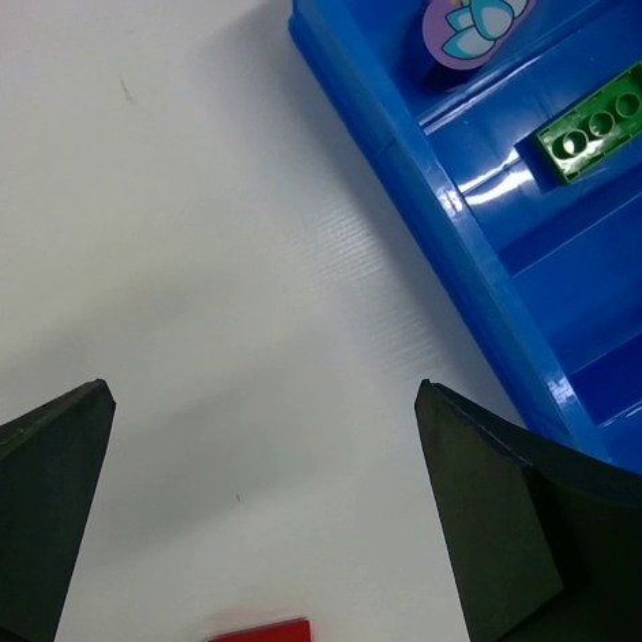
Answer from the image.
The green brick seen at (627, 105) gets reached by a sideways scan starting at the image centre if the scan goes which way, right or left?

right

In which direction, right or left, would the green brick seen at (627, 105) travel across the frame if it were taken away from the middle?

right

